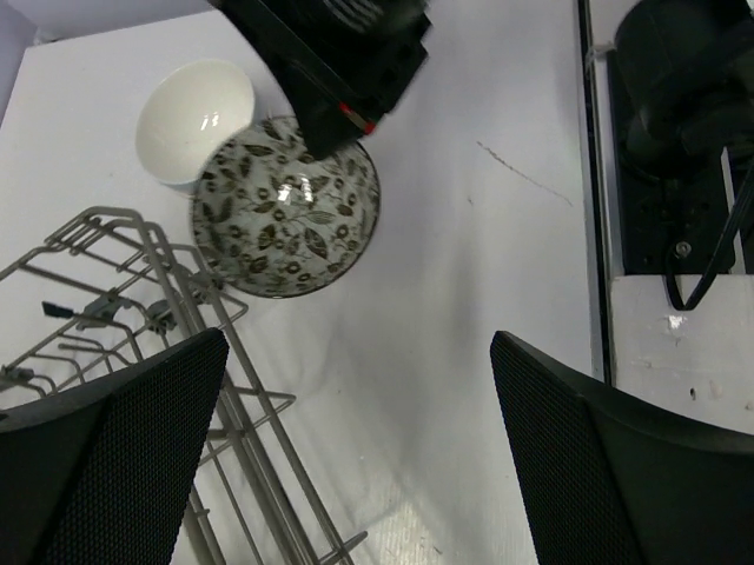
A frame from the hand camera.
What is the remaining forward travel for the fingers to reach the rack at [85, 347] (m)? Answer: 0.150 m
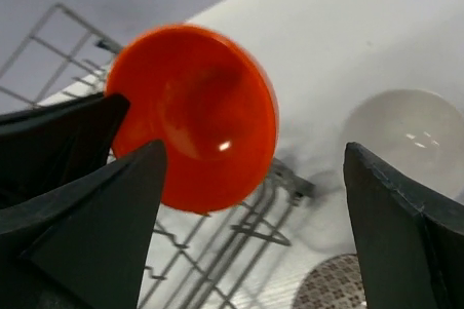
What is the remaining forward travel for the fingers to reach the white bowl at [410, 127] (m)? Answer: 0.154 m
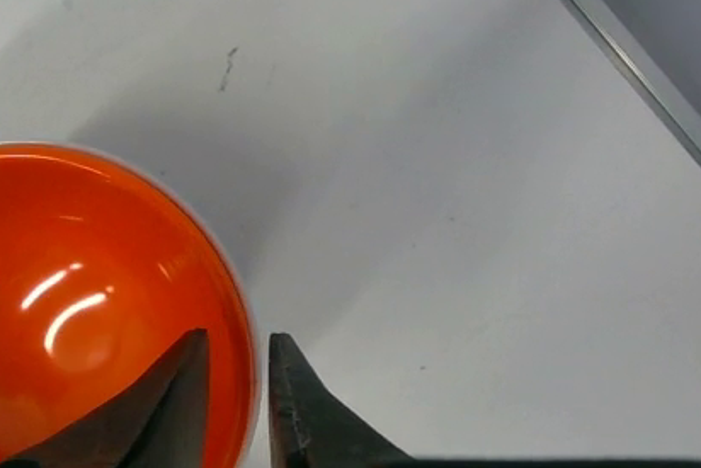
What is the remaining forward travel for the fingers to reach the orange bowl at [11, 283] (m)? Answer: 0.040 m
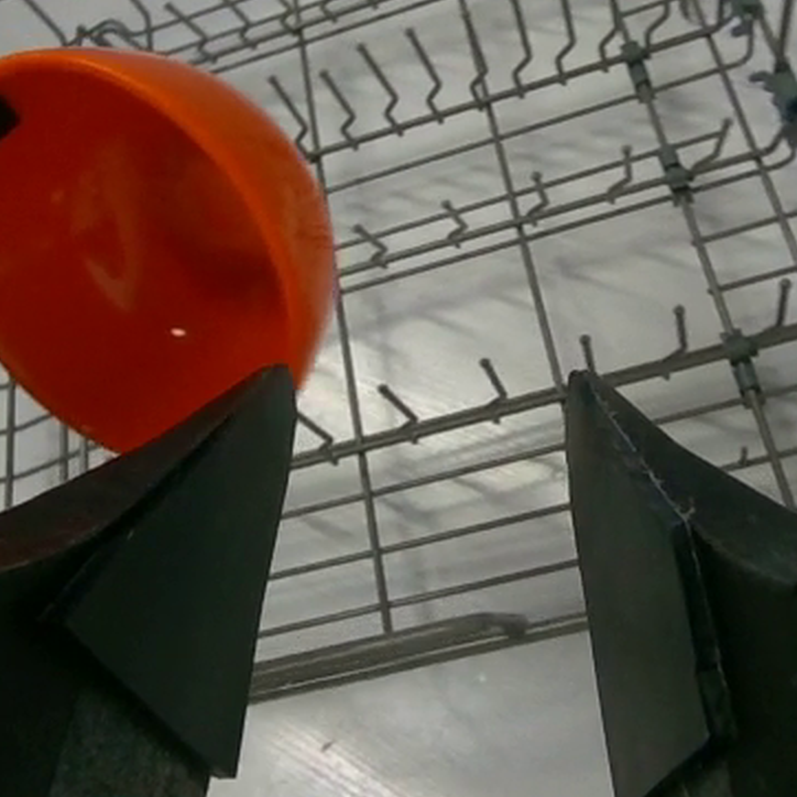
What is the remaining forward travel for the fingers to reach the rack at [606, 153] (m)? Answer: 0.298 m
